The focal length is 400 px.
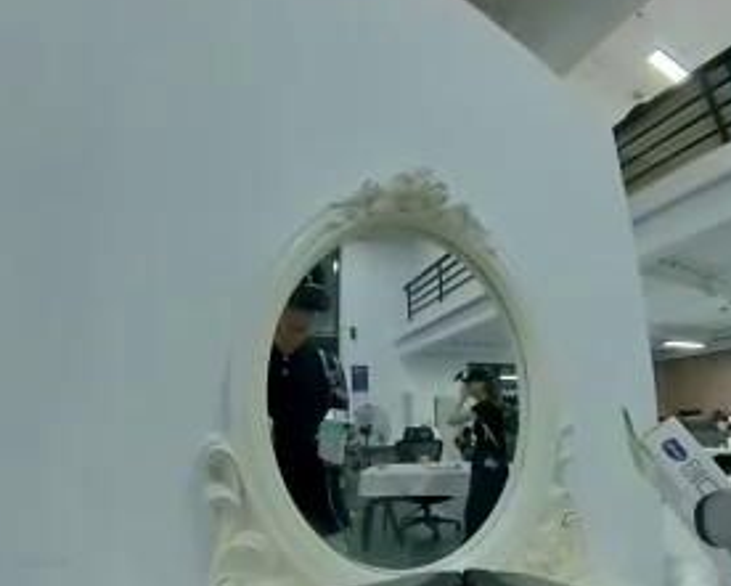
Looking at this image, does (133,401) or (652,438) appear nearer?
(652,438)

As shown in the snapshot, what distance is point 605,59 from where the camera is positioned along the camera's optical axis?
3.249 meters

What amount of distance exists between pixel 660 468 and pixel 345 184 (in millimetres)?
705

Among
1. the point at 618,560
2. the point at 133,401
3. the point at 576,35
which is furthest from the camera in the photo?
the point at 576,35

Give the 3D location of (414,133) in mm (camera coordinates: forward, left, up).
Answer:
(856, -95, 343)

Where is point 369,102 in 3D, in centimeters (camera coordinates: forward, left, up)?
(85.0, 0.2, 40.6)

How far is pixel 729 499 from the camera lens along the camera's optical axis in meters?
0.104

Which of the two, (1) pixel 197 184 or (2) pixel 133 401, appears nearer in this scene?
(2) pixel 133 401

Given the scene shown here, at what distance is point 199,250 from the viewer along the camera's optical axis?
0.662 meters

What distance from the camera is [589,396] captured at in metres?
0.787

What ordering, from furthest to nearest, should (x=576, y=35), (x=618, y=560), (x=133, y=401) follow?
(x=576, y=35) > (x=618, y=560) > (x=133, y=401)

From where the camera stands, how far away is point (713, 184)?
267.3 centimetres

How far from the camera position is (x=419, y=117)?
878 mm

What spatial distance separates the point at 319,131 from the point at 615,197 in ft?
2.931

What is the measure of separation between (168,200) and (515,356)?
700mm

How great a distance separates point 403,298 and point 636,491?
2.469ft

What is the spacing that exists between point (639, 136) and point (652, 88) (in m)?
0.531

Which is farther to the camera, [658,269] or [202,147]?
[658,269]

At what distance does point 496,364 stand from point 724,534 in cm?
67.6

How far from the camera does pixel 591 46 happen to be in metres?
3.247

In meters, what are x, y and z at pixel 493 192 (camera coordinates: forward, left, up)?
(0.878, -0.280, 0.235)

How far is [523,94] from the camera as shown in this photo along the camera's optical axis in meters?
1.060

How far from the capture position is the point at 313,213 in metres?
0.727
